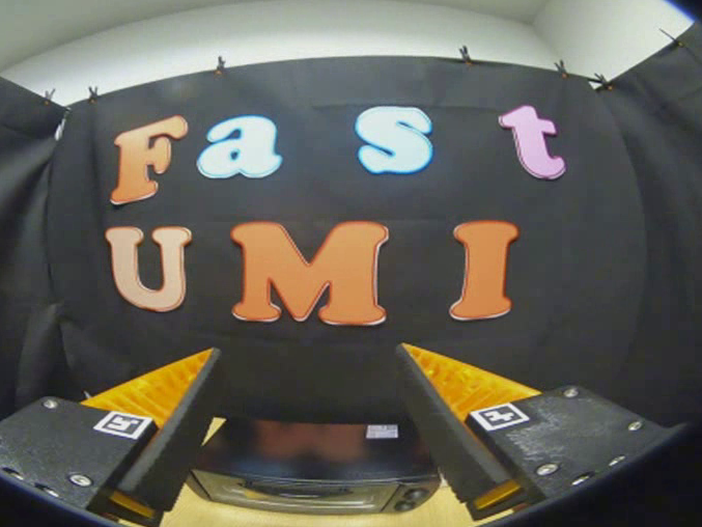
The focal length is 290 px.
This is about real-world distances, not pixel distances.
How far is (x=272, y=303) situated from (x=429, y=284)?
1.351 ft

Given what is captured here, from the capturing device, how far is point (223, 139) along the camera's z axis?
2.033 feet

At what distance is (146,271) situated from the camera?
651mm

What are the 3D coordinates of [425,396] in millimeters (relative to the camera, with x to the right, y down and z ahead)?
(39, 60, 108)

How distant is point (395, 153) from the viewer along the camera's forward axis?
646 mm

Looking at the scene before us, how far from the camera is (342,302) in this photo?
0.707m

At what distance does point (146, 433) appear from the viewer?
0.185ft

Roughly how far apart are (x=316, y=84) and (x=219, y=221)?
451 mm

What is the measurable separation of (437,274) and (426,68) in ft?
1.875

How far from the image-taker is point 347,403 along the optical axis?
0.743 metres

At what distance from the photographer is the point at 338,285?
701mm

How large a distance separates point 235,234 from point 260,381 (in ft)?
1.413

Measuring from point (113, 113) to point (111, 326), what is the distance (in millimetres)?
756

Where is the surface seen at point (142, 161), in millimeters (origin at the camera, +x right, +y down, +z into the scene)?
(-584, -292, 596)

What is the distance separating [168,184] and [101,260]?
363 millimetres

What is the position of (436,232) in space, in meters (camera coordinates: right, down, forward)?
(0.227, -0.071, 0.688)

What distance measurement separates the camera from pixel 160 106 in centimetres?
58.4

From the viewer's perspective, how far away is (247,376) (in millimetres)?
729
